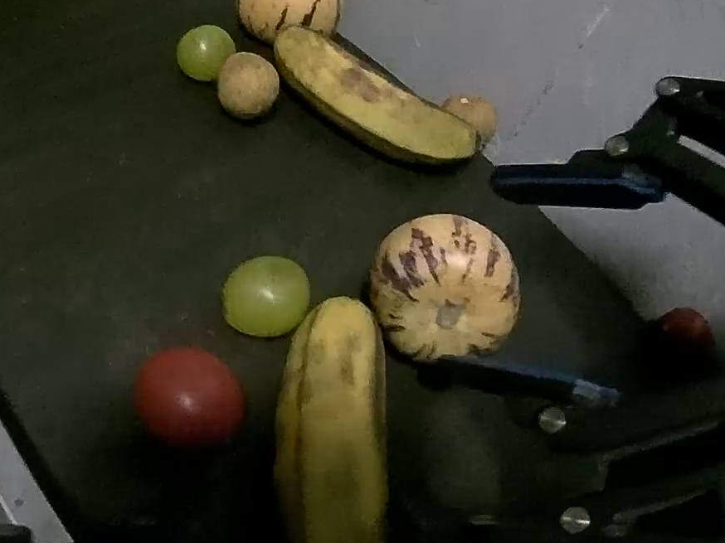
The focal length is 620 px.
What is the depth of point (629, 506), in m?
0.132
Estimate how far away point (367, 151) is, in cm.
26.8
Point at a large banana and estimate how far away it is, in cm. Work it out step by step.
Position in the image: (336, 476)
Endpoints: (275, 484), (386, 471)
Size in the image = √((386 - 275)² + (484 - 471)²) = 112 px
Real size ≈ 2.9 cm
Distance from the camera = focal length · real size / size in the image = 620 · 2.9 / 112 = 16.1 cm
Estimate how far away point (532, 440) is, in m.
0.219
